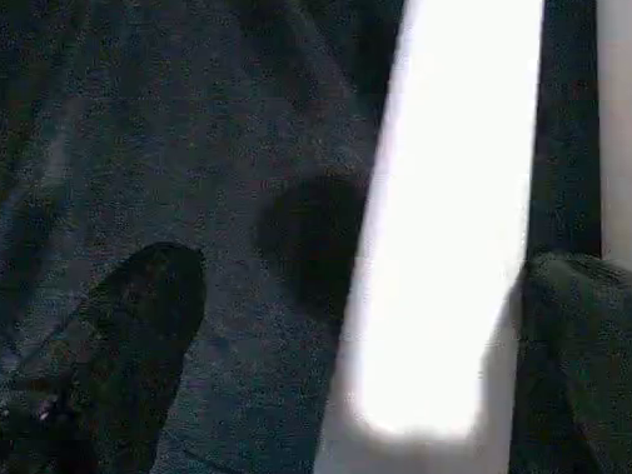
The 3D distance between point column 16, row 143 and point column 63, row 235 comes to 3 cm.
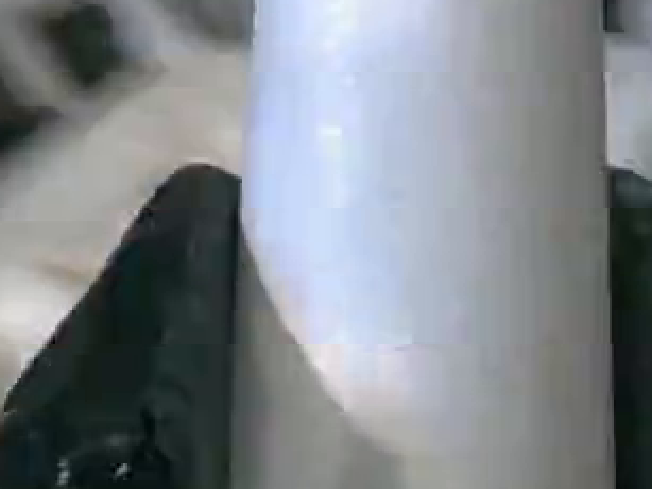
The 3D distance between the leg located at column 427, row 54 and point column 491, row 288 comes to 2 cm.
